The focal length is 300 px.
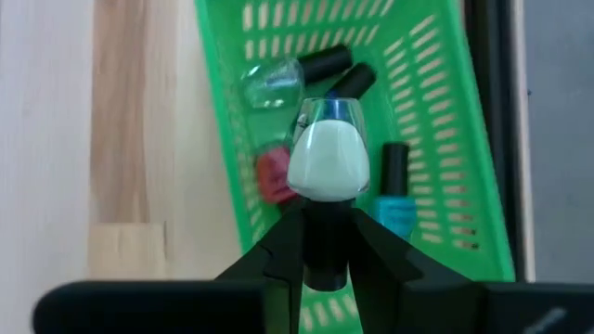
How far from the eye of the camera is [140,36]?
0.174m

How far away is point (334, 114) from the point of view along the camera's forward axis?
88 millimetres

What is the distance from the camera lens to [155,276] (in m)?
0.169

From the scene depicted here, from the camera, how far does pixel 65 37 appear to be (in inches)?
6.62

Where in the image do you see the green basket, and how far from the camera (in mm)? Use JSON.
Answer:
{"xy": [436, 139], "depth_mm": 164}

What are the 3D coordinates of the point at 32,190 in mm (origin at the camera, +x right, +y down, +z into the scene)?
(-143, 12, 162)

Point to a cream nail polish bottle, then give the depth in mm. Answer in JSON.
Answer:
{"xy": [327, 162], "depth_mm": 85}

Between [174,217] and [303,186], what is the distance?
0.374ft

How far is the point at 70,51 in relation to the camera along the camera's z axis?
0.168m

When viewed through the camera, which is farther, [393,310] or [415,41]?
[415,41]

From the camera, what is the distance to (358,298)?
86mm

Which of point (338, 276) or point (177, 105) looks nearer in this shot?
point (338, 276)

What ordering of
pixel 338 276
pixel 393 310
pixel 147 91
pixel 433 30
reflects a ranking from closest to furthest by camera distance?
1. pixel 393 310
2. pixel 338 276
3. pixel 433 30
4. pixel 147 91

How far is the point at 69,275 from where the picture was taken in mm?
163

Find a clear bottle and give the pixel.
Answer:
(274, 83)

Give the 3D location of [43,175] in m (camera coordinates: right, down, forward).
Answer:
(-0.139, 0.004, 0.163)

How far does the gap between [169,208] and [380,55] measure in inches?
6.14

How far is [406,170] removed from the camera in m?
0.179

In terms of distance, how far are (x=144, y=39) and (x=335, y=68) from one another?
0.370ft

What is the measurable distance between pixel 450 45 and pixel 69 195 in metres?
0.216
